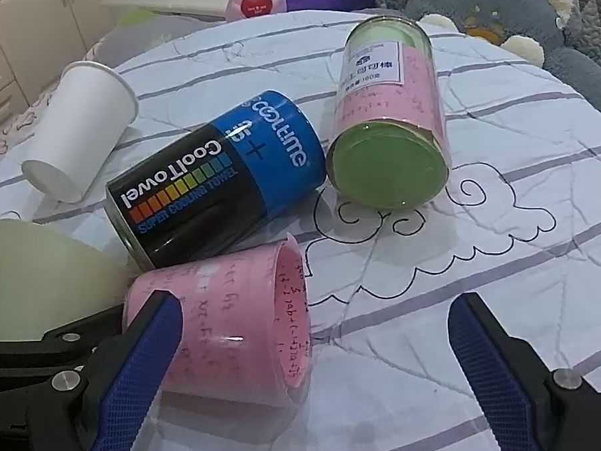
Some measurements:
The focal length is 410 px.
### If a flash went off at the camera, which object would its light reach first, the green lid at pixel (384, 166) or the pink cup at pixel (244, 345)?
the pink cup

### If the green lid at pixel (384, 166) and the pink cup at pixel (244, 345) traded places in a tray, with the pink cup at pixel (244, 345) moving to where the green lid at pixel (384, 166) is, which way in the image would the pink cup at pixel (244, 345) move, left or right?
right

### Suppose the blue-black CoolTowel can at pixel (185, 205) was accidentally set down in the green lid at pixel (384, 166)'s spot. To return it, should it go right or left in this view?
left

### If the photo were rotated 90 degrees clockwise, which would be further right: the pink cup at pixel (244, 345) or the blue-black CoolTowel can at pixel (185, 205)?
the blue-black CoolTowel can

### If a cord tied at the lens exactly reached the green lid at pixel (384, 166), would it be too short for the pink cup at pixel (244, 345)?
no

